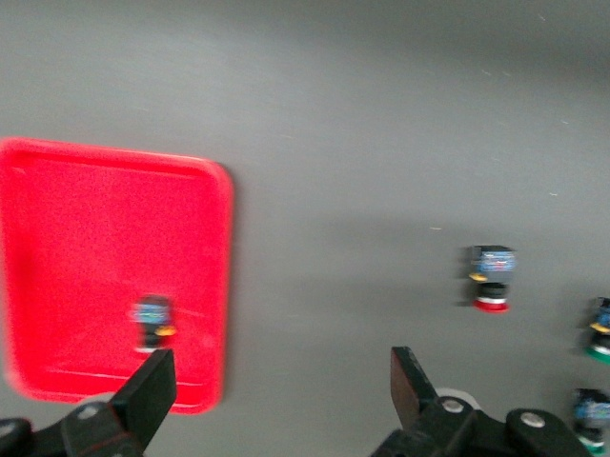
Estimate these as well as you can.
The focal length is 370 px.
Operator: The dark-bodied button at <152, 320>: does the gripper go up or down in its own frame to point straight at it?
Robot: down
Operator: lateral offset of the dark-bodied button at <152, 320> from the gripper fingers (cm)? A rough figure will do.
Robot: 18 cm to the left
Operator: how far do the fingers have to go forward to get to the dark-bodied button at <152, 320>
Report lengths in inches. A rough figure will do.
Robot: 11 in
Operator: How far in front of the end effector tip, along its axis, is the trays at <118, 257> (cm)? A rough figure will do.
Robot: 29 cm
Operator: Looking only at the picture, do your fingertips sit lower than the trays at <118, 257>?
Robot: yes
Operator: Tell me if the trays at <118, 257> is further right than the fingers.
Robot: no
